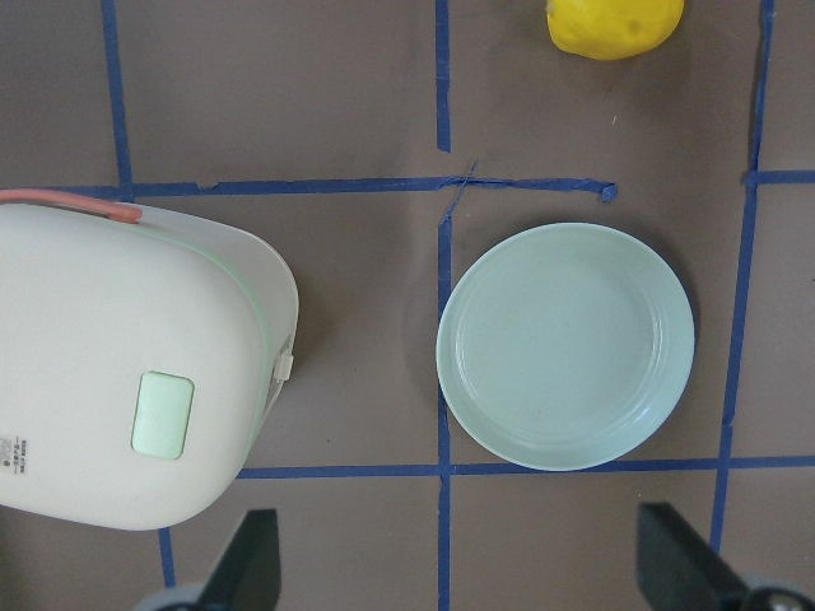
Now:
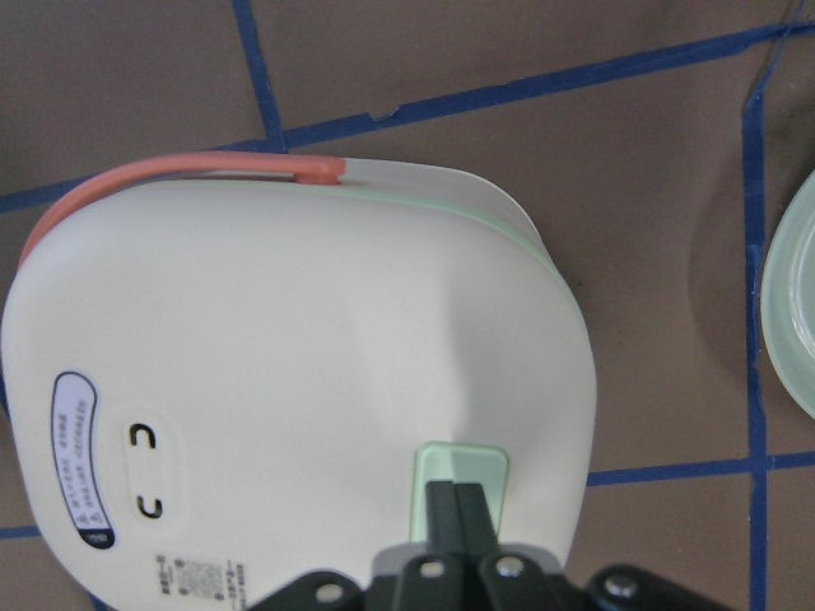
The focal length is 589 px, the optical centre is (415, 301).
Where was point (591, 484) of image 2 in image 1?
[328, 475]
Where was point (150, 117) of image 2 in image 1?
[33, 156]
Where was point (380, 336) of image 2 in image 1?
[129, 307]
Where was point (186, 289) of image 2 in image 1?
[21, 265]
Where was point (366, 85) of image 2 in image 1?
[196, 164]
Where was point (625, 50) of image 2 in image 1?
[369, 175]
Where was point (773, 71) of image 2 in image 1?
[457, 205]
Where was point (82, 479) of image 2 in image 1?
out of view
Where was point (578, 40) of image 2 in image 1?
[340, 163]
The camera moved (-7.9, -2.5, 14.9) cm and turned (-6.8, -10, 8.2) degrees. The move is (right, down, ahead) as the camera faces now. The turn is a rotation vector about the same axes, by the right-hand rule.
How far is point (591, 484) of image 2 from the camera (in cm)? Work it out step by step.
In image 1: (328, 475)
Lens distortion: small
With the camera's turn undone = (328, 475) rotated by (6.8, 10, -8.2) degrees = (452, 403)
Shift in x = 452 − 591 = -139 px
Pixels from centre = 452 − 415 = 37 px
Depth = (focal length × move right − pixels from centre × move ahead) / shift = (589 × (-7.9) − 37 × 14.9) / (-139) = (-4653.1 − 551.3) / (-139) = -5204.4 / (-139) = 37.4 cm
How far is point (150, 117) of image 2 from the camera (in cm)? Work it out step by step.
In image 1: (33, 156)
Lens distortion: small
With the camera's turn undone = (33, 156) rotated by (6.8, 10, -8.2) degrees = (137, 143)
Shift in y = 143 − 117 = 26 px
Pixels from centre = 143 − 301 = -158 px
Depth = (focal length × move down − pixels from centre × move ahead) / shift = (589 × (-2.5) − (-158) × 14.9) / 26 = (-1472.5 − (-2354.2)) / 26 = 881.7 / 26 = 33.9 cm
